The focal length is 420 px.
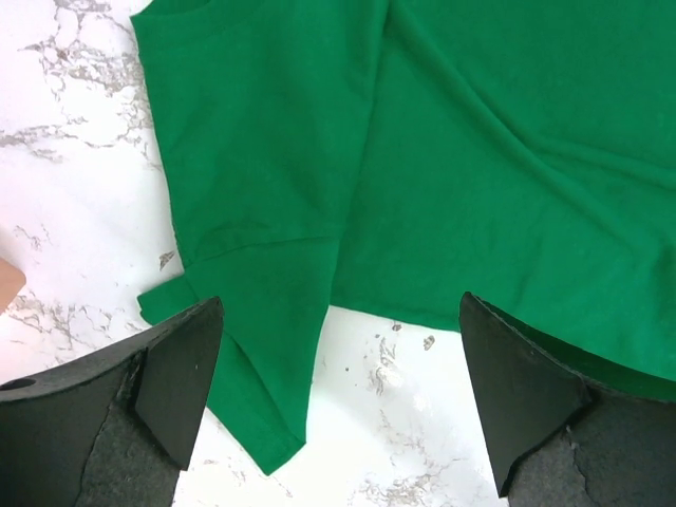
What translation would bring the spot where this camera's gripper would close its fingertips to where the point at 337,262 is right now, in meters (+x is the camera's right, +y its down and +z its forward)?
(-0.003, -0.014, 0.122)

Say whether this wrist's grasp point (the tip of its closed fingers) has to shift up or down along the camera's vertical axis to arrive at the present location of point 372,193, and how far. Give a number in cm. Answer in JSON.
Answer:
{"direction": "up", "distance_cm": 5.9}

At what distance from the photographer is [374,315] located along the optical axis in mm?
277

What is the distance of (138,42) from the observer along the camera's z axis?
24.5 centimetres

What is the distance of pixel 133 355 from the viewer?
0.091 m

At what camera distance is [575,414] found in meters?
0.075

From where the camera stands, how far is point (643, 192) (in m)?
0.280

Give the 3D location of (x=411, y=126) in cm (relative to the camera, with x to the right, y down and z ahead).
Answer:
(4.3, -8.3, 26.5)

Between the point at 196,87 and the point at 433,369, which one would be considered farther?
the point at 433,369

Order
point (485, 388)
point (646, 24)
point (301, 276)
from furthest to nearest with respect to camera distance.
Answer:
1. point (646, 24)
2. point (301, 276)
3. point (485, 388)

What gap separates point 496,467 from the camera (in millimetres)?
114

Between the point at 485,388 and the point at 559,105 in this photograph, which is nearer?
the point at 485,388

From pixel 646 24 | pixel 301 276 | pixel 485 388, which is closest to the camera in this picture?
pixel 485 388

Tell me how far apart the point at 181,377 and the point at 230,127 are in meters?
0.183

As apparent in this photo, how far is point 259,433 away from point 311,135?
198mm

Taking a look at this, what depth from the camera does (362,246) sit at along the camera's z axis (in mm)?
272

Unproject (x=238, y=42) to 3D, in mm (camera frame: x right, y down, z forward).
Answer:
(-65, -130, 251)

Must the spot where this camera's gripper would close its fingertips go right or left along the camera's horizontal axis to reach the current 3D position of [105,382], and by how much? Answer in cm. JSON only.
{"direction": "left", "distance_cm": 4.3}

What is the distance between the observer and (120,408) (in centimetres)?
8.1

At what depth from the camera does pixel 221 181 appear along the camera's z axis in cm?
25.4

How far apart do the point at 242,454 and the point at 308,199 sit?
0.181 meters

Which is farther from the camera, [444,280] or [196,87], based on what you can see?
[444,280]

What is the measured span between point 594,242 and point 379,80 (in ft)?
0.595

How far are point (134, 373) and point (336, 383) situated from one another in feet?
0.686

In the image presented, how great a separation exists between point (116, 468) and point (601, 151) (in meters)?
0.309

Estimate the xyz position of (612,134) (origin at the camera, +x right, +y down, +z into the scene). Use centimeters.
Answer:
(18.0, -8.1, 27.4)

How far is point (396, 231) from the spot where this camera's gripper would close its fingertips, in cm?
13.2
